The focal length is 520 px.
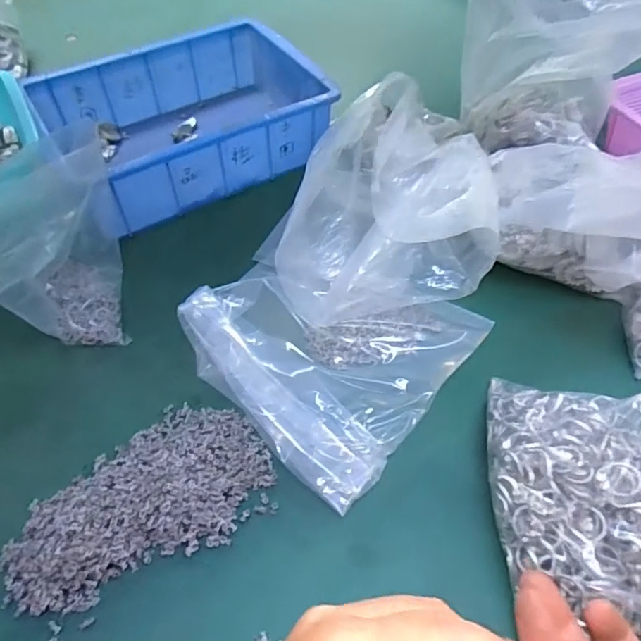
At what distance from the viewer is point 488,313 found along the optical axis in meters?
0.517

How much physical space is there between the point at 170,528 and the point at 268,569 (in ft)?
0.235

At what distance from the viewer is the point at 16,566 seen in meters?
0.345

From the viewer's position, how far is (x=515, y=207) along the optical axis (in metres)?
0.418

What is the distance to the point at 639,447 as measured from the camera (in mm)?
369

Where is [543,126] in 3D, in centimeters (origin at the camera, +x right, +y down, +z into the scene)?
(21.9, -19.1, 51.2)

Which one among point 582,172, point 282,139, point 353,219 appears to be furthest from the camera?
point 282,139

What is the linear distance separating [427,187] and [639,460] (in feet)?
0.882

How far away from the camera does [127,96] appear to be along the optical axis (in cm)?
61.4

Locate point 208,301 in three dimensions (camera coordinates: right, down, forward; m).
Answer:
(-0.088, -0.015, 0.408)

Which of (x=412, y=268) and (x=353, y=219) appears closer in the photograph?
(x=412, y=268)

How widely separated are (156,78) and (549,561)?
62.7 centimetres

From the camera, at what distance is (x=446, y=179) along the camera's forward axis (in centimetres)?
46.6

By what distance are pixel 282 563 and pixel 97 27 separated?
0.822m

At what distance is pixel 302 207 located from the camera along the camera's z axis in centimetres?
49.2

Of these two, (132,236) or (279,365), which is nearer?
(279,365)

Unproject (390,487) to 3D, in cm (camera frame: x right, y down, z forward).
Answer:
(5.1, 12.1, 37.8)

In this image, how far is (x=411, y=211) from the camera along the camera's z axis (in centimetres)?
45.5

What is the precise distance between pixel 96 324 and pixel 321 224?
0.222 meters

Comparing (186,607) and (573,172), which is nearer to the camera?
(186,607)

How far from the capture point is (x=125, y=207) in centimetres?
50.3

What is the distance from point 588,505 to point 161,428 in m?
0.305

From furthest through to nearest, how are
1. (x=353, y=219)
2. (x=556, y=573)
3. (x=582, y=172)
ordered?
(x=353, y=219) > (x=582, y=172) > (x=556, y=573)
